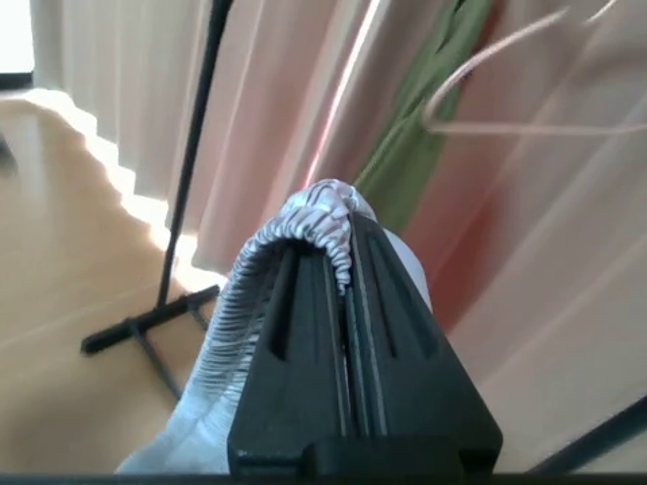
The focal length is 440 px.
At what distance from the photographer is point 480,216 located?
0.646 metres

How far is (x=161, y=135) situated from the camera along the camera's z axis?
3.341ft

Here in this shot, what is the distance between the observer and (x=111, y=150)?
121.2 cm

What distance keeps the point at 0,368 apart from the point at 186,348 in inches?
14.74

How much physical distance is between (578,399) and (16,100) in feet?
5.857

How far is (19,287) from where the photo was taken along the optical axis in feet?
3.253

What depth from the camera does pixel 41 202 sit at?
1177 millimetres

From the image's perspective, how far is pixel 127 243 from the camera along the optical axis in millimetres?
1171

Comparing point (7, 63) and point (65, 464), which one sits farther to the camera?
point (7, 63)

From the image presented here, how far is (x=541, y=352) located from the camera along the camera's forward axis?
2.228ft

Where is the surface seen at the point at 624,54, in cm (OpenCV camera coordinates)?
(32.1, -20.1, 47.8)

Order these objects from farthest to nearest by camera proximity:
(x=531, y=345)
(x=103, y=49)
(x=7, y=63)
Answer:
1. (x=7, y=63)
2. (x=103, y=49)
3. (x=531, y=345)

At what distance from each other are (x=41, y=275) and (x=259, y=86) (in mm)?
729

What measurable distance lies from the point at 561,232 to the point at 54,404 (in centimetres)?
95.3

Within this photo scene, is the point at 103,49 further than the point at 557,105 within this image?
Yes

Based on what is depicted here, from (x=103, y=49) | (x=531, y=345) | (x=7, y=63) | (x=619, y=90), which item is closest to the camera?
(x=619, y=90)

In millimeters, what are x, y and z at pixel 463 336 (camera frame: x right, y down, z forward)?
(237, 160, 756)

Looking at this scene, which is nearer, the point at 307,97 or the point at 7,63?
the point at 307,97

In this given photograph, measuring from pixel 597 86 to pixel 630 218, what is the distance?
0.162 m

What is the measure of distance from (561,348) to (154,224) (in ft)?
3.388

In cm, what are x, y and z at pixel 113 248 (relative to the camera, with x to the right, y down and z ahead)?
(-56.1, 1.6, 114.4)

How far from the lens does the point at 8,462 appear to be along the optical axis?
759 mm

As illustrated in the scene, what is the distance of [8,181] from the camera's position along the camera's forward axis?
119.7 cm
